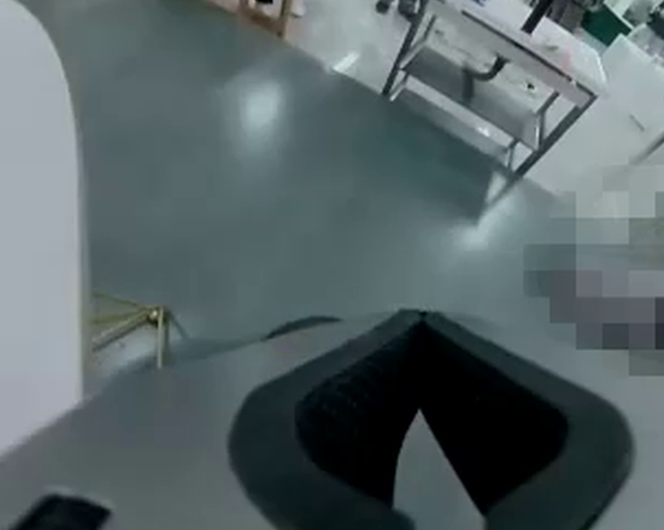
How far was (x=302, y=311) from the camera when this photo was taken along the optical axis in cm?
80.4

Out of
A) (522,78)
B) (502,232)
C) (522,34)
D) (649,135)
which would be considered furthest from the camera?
(649,135)

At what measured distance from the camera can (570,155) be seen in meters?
1.86

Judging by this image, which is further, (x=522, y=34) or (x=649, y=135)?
(x=649, y=135)

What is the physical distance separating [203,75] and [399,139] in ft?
2.33

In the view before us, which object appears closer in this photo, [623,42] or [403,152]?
[403,152]

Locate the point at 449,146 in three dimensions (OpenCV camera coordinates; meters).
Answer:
(0.424, -0.423, 1.108)

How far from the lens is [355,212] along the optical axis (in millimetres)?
927

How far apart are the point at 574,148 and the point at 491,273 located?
5.935ft

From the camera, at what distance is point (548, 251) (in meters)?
1.01

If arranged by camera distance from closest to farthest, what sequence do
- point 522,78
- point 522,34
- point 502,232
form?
point 522,34, point 502,232, point 522,78

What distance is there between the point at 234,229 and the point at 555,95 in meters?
1.36

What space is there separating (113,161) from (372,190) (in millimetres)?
727

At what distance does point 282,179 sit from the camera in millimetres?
923

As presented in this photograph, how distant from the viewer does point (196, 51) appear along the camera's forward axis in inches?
40.72

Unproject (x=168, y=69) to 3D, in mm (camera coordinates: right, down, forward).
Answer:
(-587, -606, 980)

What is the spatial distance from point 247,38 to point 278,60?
6.96 inches

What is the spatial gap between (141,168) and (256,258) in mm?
394

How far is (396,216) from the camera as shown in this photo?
0.95 meters

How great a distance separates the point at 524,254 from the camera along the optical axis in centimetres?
98.2

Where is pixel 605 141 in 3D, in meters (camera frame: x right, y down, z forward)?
(2.297, -0.912, 2.068)

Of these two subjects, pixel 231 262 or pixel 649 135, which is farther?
pixel 649 135

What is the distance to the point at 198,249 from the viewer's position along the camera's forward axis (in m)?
0.81
